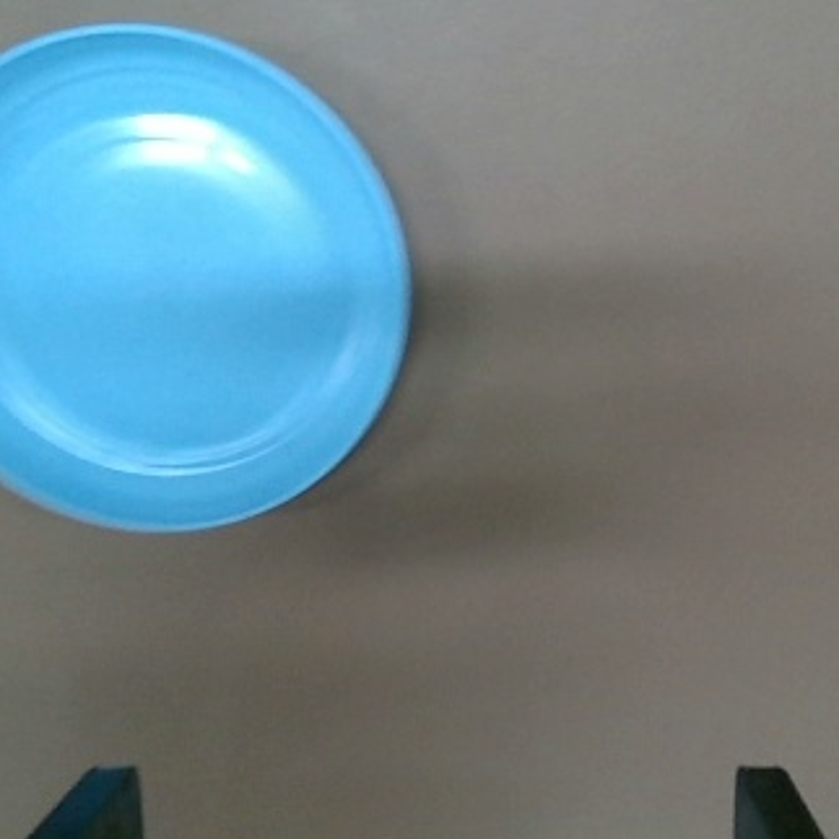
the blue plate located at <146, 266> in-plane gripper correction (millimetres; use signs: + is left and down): (134, -98)
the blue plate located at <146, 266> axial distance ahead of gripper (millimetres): 249
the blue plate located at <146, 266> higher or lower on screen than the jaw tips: higher
